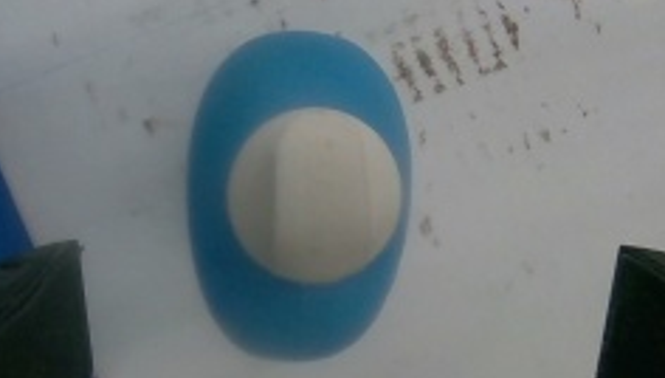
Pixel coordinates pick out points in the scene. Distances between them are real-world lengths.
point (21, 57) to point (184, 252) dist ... 119 millimeters
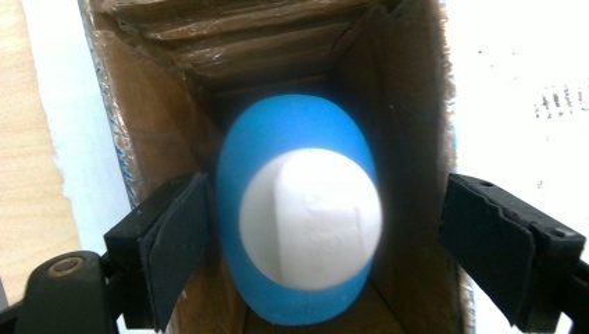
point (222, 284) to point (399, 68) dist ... 127 millimeters
